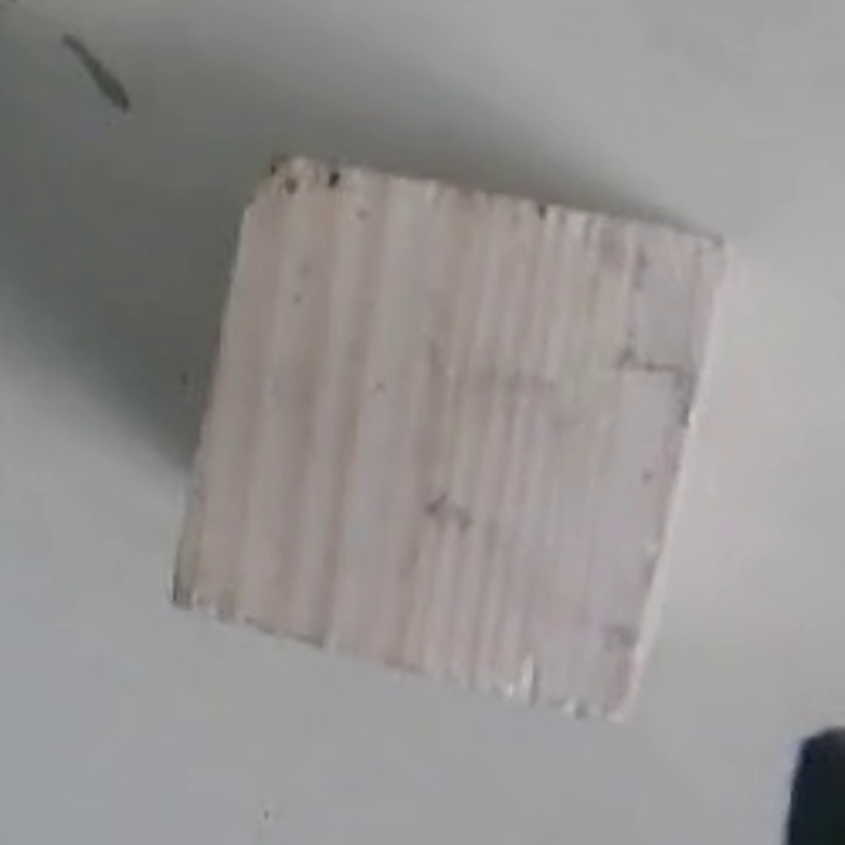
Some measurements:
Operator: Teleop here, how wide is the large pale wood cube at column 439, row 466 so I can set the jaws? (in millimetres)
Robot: approx. 49 millimetres
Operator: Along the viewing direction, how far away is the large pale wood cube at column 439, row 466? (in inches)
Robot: approx. 6.7 inches
